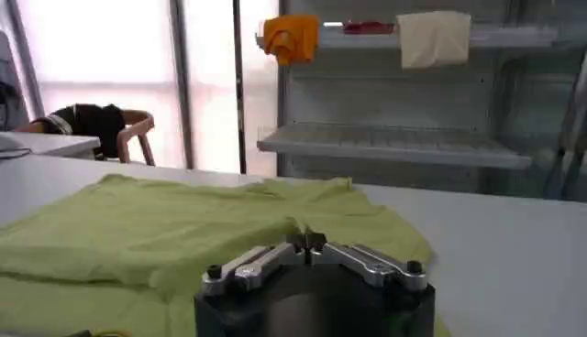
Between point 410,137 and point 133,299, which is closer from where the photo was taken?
point 133,299

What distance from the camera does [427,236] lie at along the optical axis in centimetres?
36.2

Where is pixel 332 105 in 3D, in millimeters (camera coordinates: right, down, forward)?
(163, -314, 1392)

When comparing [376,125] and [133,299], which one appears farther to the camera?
[376,125]

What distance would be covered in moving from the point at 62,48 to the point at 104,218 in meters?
2.237

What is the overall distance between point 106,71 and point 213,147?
88.3 centimetres

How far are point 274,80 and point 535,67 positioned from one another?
1121mm

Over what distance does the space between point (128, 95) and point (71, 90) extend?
47.0 cm

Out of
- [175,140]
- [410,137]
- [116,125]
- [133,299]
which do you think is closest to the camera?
[133,299]

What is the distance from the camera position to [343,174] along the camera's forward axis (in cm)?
145.5

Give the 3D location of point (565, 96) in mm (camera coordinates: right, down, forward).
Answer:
(767, -222, 859)

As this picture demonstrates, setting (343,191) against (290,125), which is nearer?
(343,191)

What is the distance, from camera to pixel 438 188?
135.1 cm

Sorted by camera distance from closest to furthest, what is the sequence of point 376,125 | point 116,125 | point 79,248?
point 79,248
point 376,125
point 116,125

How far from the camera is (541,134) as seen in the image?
37.52 inches

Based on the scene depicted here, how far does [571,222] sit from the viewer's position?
0.396 meters

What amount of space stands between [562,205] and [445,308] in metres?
0.342

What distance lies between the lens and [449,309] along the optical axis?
9.81 inches

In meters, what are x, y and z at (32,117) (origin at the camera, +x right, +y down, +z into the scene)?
(-1.891, -0.406, 2.148)

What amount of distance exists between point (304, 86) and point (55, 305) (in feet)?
4.192

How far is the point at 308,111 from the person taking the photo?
1428 mm

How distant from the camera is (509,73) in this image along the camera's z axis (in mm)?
1170

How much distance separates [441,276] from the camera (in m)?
0.291
